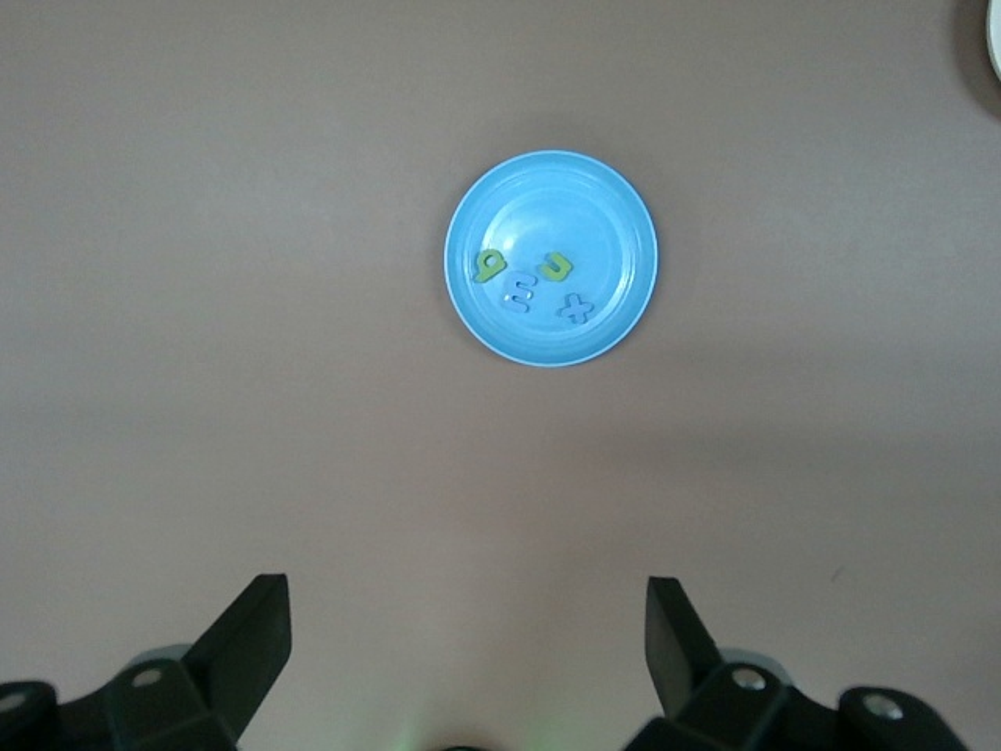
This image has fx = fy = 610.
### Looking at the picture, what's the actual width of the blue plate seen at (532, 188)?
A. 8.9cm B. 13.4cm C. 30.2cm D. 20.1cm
D

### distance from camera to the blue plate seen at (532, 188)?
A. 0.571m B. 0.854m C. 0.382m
A

